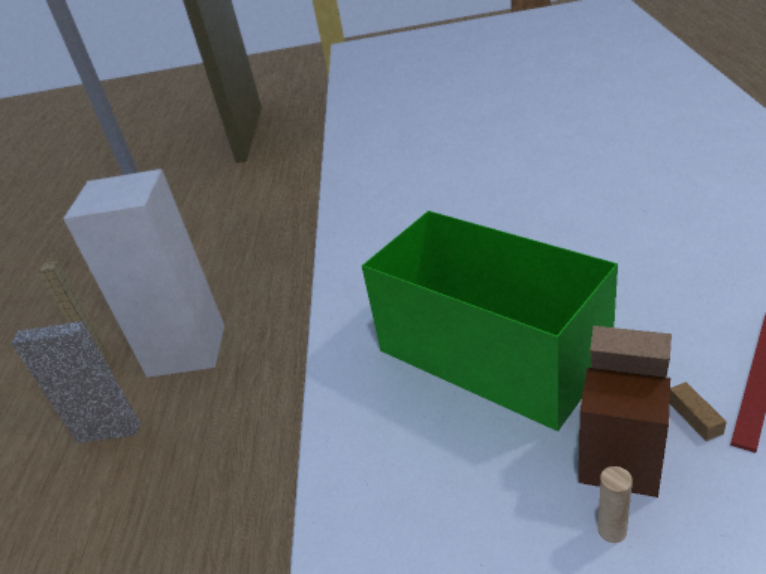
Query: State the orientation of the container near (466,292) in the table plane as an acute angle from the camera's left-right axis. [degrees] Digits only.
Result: 39
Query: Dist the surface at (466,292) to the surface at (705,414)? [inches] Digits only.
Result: 12.4
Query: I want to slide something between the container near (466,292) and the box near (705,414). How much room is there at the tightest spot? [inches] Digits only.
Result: 2.9
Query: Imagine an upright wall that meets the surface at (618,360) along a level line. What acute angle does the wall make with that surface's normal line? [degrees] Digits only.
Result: 70
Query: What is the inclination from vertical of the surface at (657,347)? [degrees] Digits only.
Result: 69
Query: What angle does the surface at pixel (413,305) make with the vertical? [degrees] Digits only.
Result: 0
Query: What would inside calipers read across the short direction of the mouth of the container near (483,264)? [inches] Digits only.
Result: 4.8
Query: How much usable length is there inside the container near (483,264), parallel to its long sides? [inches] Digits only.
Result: 9.3
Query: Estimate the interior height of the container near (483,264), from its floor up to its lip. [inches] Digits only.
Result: 5.1
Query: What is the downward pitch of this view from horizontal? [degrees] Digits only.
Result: 37
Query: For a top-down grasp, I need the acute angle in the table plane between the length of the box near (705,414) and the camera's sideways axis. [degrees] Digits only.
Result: 71
